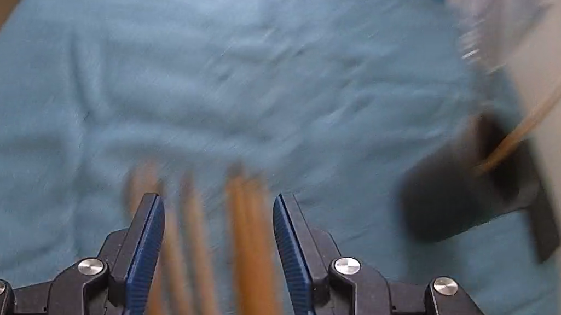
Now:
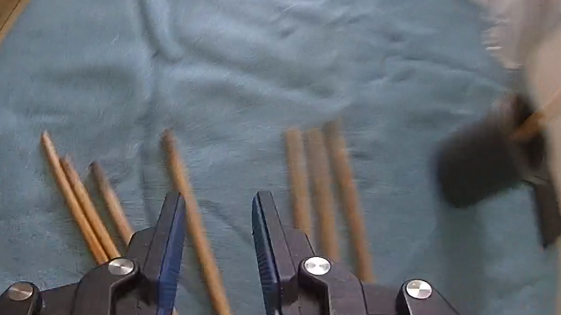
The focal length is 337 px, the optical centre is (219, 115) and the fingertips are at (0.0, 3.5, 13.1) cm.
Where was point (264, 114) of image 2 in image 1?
[196, 170]
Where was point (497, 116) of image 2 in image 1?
[458, 144]
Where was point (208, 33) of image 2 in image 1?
[140, 88]
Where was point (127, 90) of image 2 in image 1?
[60, 156]
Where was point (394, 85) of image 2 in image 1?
[349, 116]
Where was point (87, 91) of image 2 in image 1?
[24, 159]
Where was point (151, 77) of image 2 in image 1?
[82, 141]
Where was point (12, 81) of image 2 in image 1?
out of view
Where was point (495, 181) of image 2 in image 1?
[461, 218]
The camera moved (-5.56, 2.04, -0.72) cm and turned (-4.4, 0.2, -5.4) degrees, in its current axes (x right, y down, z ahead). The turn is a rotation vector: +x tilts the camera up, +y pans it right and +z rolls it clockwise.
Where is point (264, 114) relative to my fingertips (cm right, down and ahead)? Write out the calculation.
In image 1: (196, 170)
Lens distortion: small
With the camera's turn undone = (196, 170) rotated by (4.4, -0.2, 5.4) degrees = (191, 141)
Parallax in x = 191 - 264 = -73 px
Pixels from centre = 191 - 219 = -28 px
Depth = (focal length · move right - pixels from centre · move ahead) / parallax = (337 · (-5.56) - (-28) · (-0.72)) / (-73) = (-1873.72 - 20.16) / (-73) = -1893.88 / (-73) = 25.9 cm
Right of the camera = (x - centre x) · depth / focal length = (264 - 219) · 25.9 / 337 = 3.5 cm
Down from the camera = (y - centre y) · depth / focal length = (114 - 115) · 25.9 / 337 = -0.1 cm
Offset = (right, down, depth) - fingertips = (3.5, -0.1, 25.9) - (0.0, 3.5, 13.1) = (3.5, -3.6, 12.8) cm
Would closing now pinch that exact spot? no
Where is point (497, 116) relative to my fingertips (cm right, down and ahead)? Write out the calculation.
In image 1: (458, 144)
Lens distortion: too large to triangulate
Estimated depth ≈ 20.1 cm
Right of the camera ≈ 22.2 cm
Down from the camera ≈ 0.1 cm
Offset = (right, down, depth) - fingertips = (22.2, 0.1, 20.1) - (0.0, 3.5, 13.1) = (22.2, -3.4, 7.0) cm
Would closing now pinch that exact spot? no
